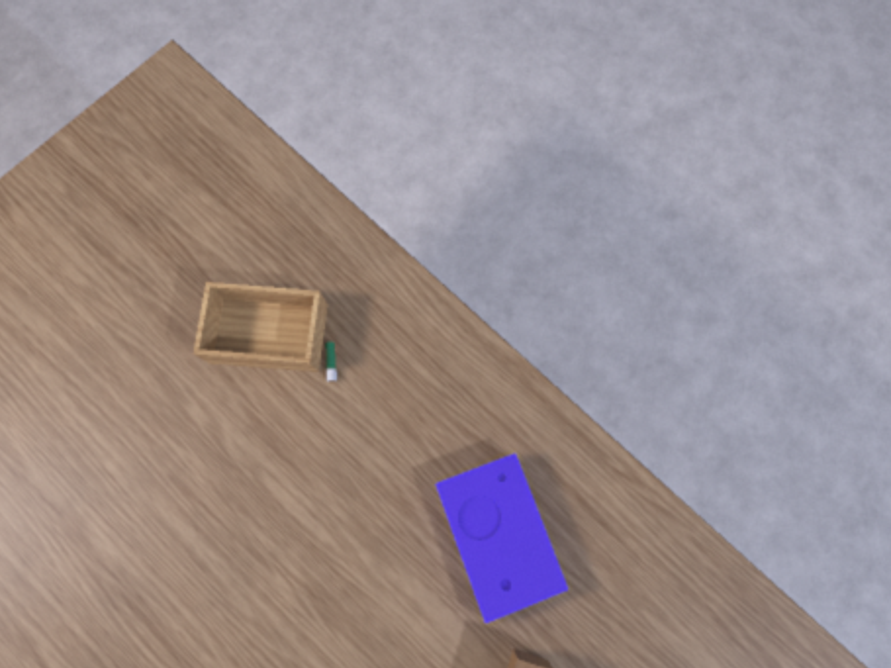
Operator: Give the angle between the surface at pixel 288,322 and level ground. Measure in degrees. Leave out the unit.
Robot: 0
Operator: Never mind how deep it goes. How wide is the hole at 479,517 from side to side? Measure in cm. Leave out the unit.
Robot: 4.5
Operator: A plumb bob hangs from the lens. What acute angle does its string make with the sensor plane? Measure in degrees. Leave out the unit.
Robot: 75
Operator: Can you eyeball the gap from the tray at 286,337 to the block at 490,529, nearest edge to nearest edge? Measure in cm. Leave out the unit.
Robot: 18.2
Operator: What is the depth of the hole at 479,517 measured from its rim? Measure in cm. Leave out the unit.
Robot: 0.4
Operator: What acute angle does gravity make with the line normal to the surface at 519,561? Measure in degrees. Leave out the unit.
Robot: 0
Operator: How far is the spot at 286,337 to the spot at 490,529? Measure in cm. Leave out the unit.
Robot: 31.1
